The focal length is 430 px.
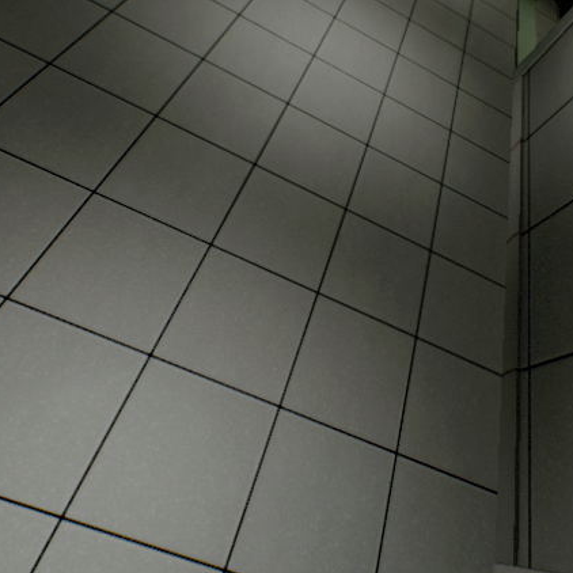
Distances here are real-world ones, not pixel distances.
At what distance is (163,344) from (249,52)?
1722mm

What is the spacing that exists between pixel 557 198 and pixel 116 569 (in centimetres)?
240

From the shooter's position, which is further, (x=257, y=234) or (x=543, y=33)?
(x=543, y=33)

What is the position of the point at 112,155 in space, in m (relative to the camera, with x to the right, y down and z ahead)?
(-0.73, -0.57, 1.89)

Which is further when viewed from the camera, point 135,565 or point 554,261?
point 554,261

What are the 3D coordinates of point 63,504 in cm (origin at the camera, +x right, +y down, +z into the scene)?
(-63, 62, 142)

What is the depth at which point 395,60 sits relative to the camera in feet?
9.15

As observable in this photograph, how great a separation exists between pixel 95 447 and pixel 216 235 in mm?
866

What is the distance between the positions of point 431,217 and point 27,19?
86.4 inches

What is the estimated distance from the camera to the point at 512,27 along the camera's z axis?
3.54 m

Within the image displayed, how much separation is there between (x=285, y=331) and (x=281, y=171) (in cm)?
81

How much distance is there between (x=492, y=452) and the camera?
6.10ft

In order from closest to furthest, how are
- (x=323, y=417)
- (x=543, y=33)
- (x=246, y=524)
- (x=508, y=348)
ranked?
1. (x=246, y=524)
2. (x=323, y=417)
3. (x=508, y=348)
4. (x=543, y=33)

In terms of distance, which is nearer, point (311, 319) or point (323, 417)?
point (323, 417)

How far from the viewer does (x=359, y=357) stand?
185cm

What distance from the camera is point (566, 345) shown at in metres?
1.73

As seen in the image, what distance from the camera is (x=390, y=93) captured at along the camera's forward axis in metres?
2.63

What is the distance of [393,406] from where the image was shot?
1814 mm

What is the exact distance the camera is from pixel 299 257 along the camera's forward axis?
6.43ft

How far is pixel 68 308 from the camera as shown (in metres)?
1.62

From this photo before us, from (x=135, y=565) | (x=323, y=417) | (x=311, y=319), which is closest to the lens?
(x=135, y=565)

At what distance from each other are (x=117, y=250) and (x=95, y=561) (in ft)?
3.22

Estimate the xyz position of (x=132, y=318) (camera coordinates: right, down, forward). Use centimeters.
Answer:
(-54, 10, 166)
